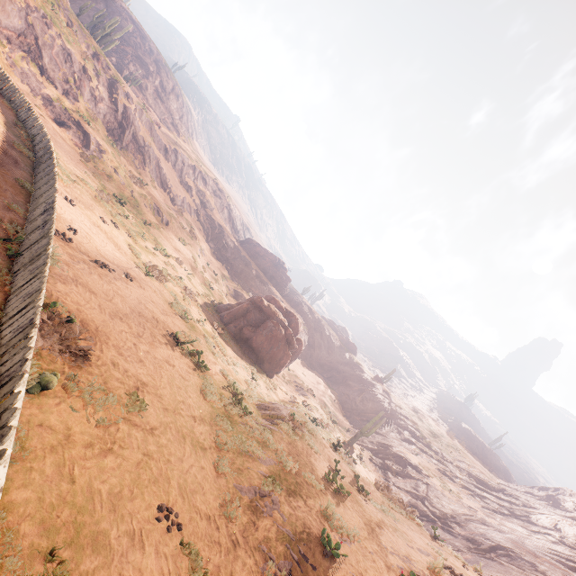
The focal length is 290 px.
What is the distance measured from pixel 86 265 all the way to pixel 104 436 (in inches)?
248

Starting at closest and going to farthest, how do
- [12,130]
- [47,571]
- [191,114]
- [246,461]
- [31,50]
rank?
[47,571] < [246,461] < [12,130] < [31,50] < [191,114]

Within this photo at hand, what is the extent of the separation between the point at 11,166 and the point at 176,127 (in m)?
57.2

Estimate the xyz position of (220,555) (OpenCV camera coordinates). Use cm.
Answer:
(-122, 486, 523)

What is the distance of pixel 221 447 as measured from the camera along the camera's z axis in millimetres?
7758

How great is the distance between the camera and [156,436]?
6.05 m

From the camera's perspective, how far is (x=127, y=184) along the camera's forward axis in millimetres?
26219

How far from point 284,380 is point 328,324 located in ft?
110

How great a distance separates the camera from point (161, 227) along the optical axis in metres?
28.2

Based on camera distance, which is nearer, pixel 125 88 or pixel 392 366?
pixel 125 88

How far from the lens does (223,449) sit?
7840mm

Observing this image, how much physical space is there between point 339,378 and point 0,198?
50.1m

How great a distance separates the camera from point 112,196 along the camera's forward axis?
71.0ft

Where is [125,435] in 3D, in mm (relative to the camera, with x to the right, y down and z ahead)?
(-3012, 2728, 5340)

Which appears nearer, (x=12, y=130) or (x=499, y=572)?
(x=12, y=130)

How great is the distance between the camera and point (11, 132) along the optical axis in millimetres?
12727

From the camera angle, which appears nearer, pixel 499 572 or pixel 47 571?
pixel 47 571

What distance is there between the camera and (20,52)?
2261cm

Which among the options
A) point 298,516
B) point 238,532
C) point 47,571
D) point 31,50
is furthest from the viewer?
point 31,50

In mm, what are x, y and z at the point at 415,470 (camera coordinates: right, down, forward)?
(13908, 19904, 31453)

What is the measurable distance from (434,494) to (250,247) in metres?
44.7

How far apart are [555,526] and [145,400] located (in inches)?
1799

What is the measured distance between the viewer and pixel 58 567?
10.1ft
